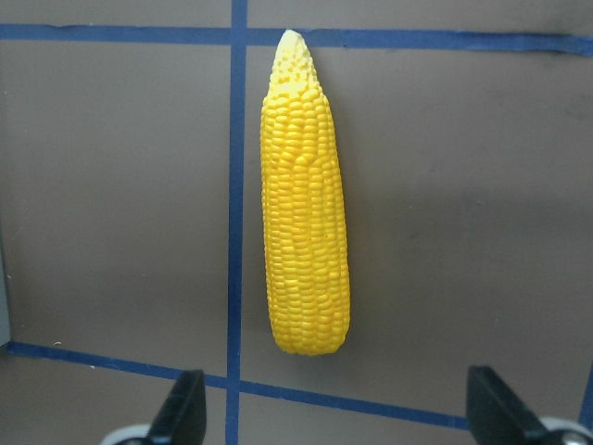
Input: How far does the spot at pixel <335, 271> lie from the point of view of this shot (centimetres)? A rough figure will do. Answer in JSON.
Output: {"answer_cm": 24}
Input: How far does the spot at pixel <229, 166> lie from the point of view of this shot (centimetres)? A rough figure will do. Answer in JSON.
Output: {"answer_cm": 28}
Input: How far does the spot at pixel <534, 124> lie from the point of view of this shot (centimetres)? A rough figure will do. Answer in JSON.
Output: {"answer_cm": 24}
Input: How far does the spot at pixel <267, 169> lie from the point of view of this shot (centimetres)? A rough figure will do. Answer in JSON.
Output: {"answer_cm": 24}
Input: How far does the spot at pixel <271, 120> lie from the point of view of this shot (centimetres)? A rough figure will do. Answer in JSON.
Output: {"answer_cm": 23}
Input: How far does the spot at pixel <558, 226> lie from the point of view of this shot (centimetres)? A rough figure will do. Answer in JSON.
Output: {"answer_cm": 25}
